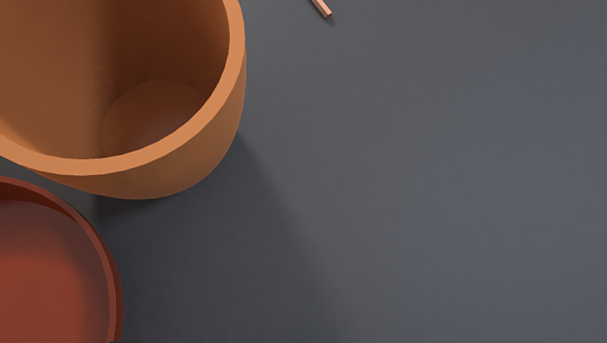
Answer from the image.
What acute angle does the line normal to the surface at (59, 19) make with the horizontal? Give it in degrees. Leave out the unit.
5
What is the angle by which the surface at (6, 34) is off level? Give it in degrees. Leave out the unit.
88
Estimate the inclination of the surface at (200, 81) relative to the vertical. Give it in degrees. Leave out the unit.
19
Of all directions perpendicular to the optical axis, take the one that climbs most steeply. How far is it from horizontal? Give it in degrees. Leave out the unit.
17
